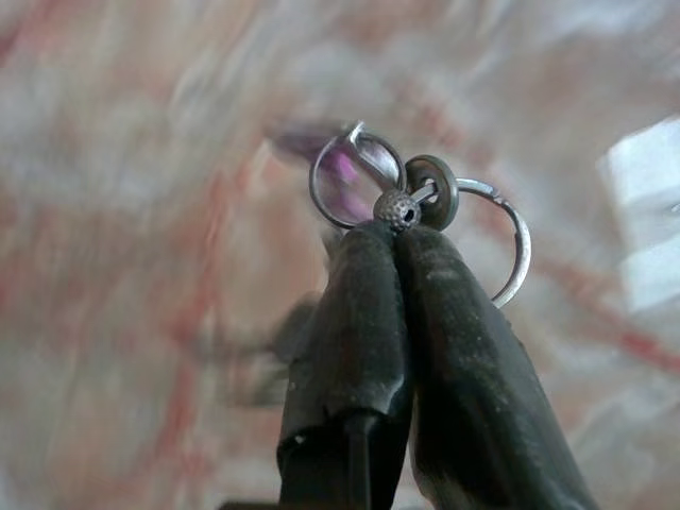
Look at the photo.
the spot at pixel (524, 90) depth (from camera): 22.1 cm.
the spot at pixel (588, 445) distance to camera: 29.5 cm.
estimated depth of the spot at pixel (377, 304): 6.3 cm.
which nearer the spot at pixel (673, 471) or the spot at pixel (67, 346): The spot at pixel (673, 471).
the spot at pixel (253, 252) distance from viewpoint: 28.9 cm.
